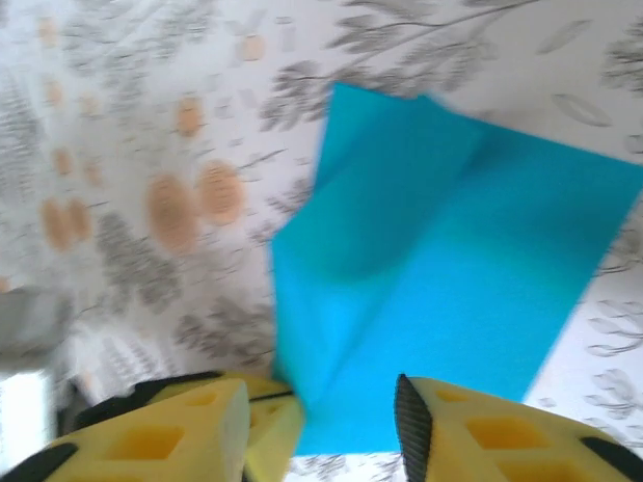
camera-nearest of the spot at x=125, y=289 and the spot at x=26, y=330 ... the spot at x=26, y=330
the spot at x=379, y=459 depth estimate ... 0.169 m
the spot at x=534, y=297 ↔ the spot at x=379, y=459 distance ... 0.098 m
deeper of the spot at x=534, y=297 and the spot at x=107, y=314 ... the spot at x=107, y=314
depth of the spot at x=32, y=322 ... 0.118 m
